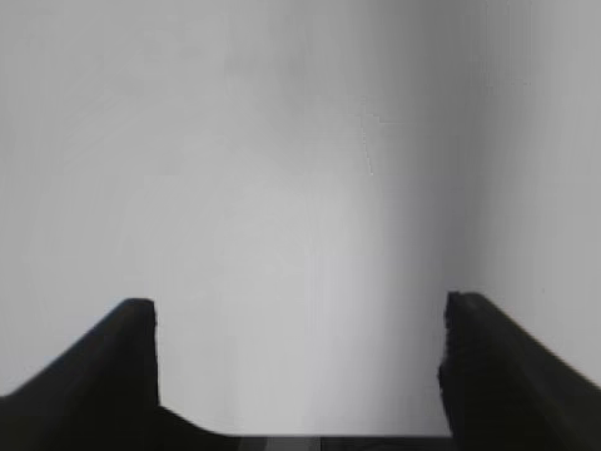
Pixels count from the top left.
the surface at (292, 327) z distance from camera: 0.35 meters
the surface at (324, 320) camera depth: 0.35 meters
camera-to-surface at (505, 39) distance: 0.30 meters
